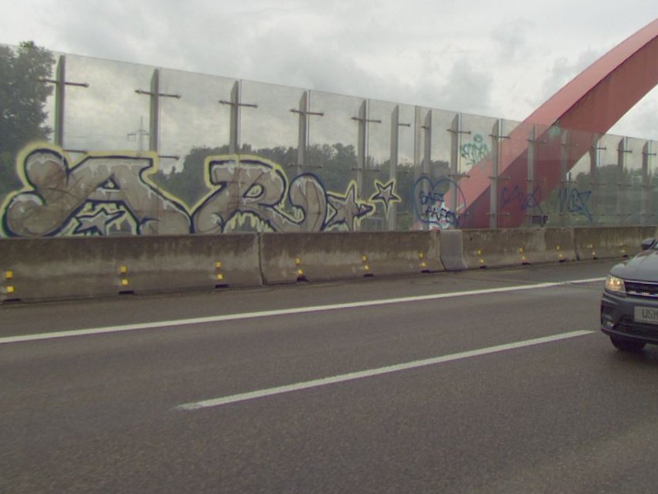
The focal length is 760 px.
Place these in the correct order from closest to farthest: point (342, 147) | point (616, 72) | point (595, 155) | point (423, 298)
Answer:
1. point (423, 298)
2. point (342, 147)
3. point (595, 155)
4. point (616, 72)

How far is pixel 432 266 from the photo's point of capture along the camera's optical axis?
18853mm

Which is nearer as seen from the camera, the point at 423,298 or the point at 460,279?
the point at 423,298

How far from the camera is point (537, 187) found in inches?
959

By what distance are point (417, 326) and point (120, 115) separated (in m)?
7.57

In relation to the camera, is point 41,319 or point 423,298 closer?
point 41,319

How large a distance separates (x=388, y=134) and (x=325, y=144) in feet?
7.30

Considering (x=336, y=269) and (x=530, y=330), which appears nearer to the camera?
(x=530, y=330)

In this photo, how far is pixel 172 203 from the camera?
15276 mm

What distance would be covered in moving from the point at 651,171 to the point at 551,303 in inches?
769

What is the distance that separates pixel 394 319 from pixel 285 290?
3.80 meters

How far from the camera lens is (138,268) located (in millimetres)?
13651

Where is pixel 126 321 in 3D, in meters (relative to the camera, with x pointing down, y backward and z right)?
(0.94, -10.02, -2.68)

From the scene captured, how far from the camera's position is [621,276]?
8.60 m

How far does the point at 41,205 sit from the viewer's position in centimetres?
1346

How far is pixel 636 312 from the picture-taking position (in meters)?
7.91

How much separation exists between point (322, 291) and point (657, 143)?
20.4m

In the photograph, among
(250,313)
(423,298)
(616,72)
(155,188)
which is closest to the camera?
(250,313)

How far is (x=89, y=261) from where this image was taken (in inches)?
513

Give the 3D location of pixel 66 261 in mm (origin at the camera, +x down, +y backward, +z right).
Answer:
(240, -12772, -4447)

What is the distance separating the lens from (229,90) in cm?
1610

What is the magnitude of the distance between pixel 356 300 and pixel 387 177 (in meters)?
7.46

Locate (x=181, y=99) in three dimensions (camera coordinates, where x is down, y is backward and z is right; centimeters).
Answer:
(-289, -1534, -301)
